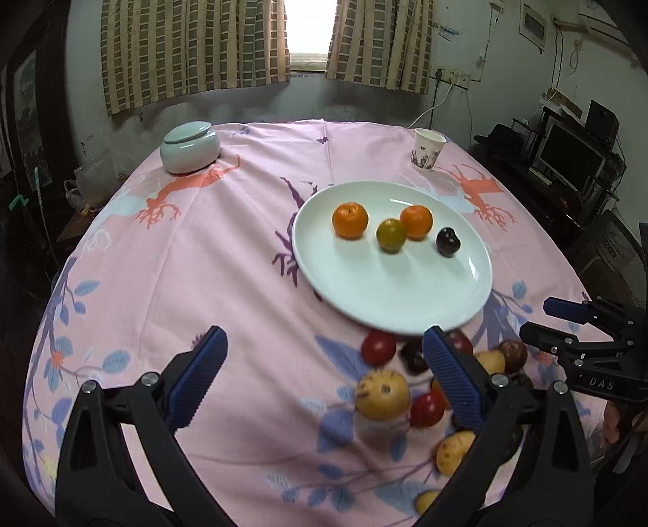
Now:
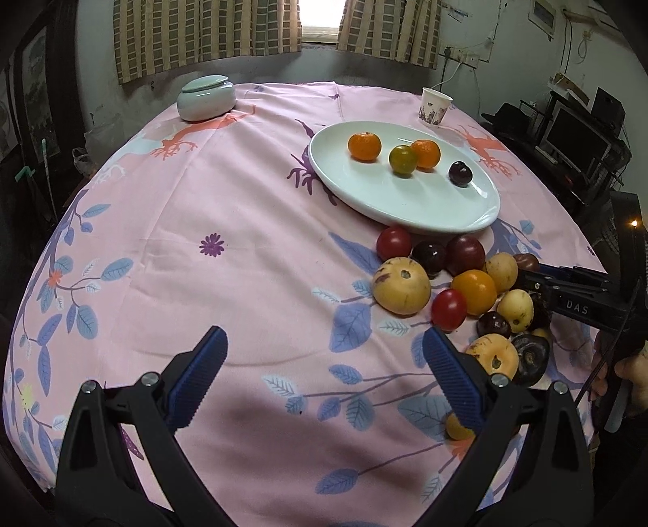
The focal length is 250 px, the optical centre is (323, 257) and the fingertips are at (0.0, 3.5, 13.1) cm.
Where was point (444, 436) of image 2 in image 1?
[414, 511]
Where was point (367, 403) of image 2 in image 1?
[348, 492]
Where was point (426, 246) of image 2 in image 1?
[410, 349]
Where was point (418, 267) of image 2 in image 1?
[399, 377]
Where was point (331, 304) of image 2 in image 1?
[317, 413]
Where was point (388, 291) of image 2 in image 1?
[368, 407]
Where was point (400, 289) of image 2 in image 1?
[380, 404]
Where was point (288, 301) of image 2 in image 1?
[278, 410]
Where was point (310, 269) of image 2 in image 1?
[297, 377]
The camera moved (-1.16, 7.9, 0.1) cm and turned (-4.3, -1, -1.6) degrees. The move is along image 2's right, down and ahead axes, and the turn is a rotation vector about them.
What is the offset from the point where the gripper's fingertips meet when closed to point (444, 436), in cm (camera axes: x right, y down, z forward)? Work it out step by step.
Same point in image 1: (414, 511)
Lens distortion: too large to triangulate
Estimated depth ≈ 12.2 cm
Right of the camera ≈ 8.2 cm
Down from the camera ≈ 12.2 cm
Offset = (right, down, depth) − fingertips = (8.2, 12.2, 12.2) − (0.0, 3.5, 13.1) = (8.2, 8.7, -0.9) cm
Between the fingers? no
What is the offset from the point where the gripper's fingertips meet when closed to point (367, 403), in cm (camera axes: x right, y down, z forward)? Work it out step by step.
Same point in image 1: (348, 492)
Lens distortion: too large to triangulate
Estimated depth ≈ 14.0 cm
Right of the camera ≈ 2.8 cm
Down from the camera ≈ 9.4 cm
Offset = (right, down, depth) − fingertips = (2.8, 9.4, 14.0) − (0.0, 3.5, 13.1) = (2.8, 5.9, 0.9) cm
Between the fingers? no
